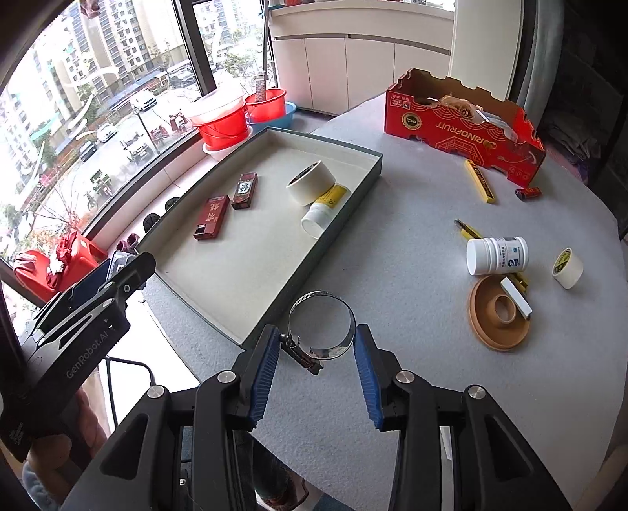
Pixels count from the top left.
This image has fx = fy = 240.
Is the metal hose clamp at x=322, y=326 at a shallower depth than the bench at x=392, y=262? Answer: yes
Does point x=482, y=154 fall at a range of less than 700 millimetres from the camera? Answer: yes
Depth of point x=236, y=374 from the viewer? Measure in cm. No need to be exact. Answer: Maybe 8 centimetres.
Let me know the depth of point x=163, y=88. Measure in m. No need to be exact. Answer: Maybe 0.94 metres.
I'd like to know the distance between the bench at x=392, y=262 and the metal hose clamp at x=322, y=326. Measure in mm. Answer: Estimated: 153 millimetres.
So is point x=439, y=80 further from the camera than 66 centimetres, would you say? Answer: no
